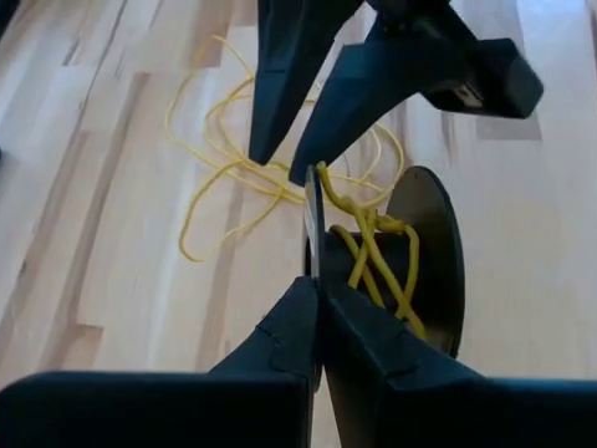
the spot at pixel (x=550, y=153) depth (from camera): 0.32 m
range to the table located at (x=147, y=299): 0.29 m
